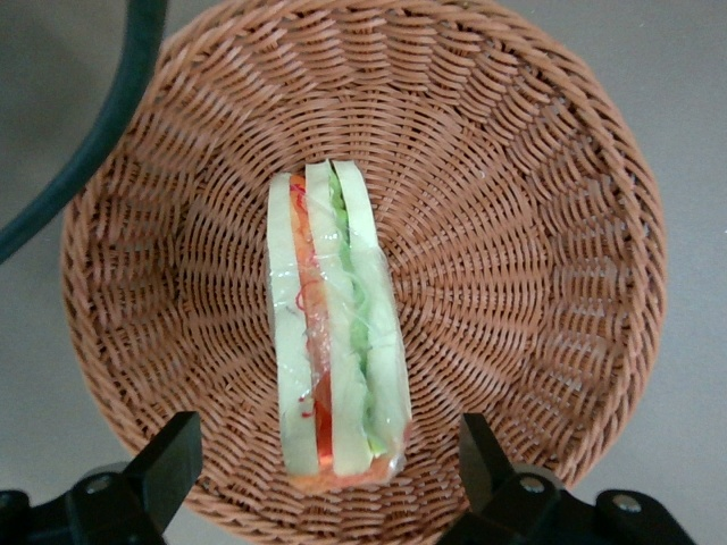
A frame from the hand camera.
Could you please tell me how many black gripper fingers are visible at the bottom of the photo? There are two black gripper fingers visible.
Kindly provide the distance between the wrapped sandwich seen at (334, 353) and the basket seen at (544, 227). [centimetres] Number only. 14.5
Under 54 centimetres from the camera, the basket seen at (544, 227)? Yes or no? yes
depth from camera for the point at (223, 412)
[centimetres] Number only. 26.6
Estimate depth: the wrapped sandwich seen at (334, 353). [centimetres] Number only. 16.4
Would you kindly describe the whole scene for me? A sandwich in clear wrapping lies in a round, brown woven basket on a plain grey surface. Two black gripper fingers reach in from the bottom edge, and a dark green curved tube-like object crosses the upper left corner.
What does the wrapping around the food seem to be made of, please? It seems to be made of clear plastic.
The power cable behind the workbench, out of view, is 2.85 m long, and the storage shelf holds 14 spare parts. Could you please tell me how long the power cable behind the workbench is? The power cable is 2.85 m long.
